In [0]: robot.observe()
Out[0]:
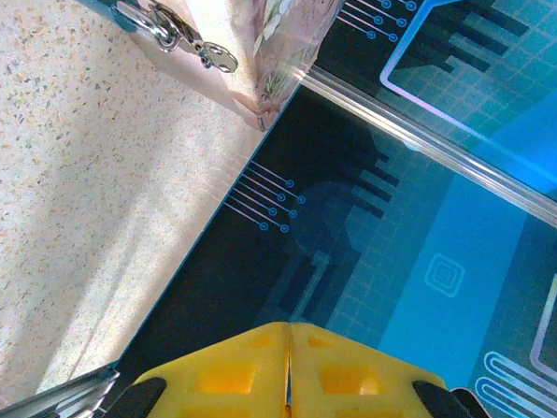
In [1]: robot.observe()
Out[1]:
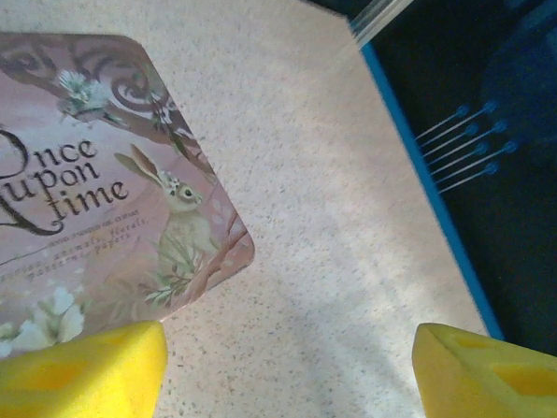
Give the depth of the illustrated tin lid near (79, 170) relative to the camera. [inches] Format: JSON {"value_in": 7.5}
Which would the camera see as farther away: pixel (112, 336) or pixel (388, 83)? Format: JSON {"value": "pixel (388, 83)"}
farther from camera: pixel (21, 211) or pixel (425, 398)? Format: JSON {"value": "pixel (21, 211)"}
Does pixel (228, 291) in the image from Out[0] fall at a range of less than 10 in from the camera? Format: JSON {"value": false}
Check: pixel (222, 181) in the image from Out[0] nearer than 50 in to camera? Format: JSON {"value": true}
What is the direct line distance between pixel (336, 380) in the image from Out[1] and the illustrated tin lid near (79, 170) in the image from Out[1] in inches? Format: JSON {"value_in": 11.3}
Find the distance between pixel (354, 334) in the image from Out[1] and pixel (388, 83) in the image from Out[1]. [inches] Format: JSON {"value_in": 20.6}
